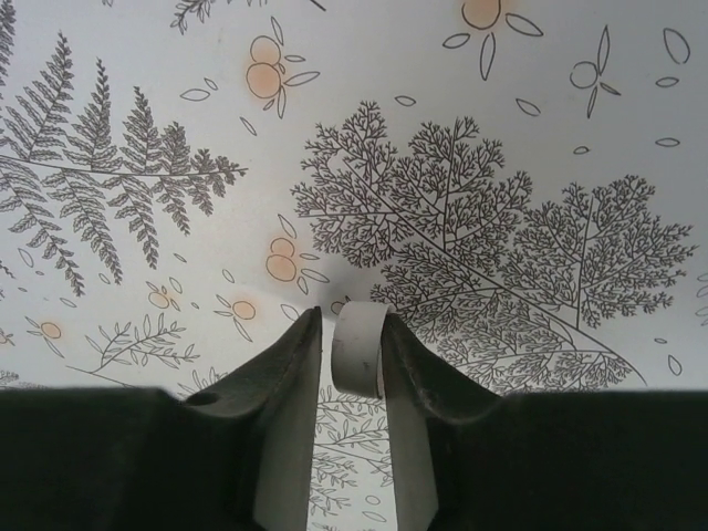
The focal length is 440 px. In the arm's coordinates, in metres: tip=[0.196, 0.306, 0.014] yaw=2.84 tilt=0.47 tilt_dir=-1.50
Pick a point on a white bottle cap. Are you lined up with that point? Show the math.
White bottle cap: at (357, 350)
Where the gripper would land: (351, 319)
Gap right in the image ≈ 0.005 m
Gap up in the image ≈ -0.002 m
Image right, in the arm's axes = (cos(yaw), sin(yaw)) = (cos(2.84), sin(2.84)) = (-0.955, 0.297)
Image up, in the arm's axes = (-sin(yaw), cos(yaw)) = (-0.297, -0.955)
Move = gap right * image right + gap up * image up = 0.005 * (-0.955, 0.297) + (-0.002) * (-0.297, -0.955) = (-0.004, 0.003) m
New position = tip + move = (0.196, 0.306) + (-0.004, 0.003) = (0.192, 0.309) m
Length of the move = sqrt((-0.004)^2 + 0.003^2) = 0.005 m
Lined up (within 0.02 m)? 0.005 < 0.02, so yes
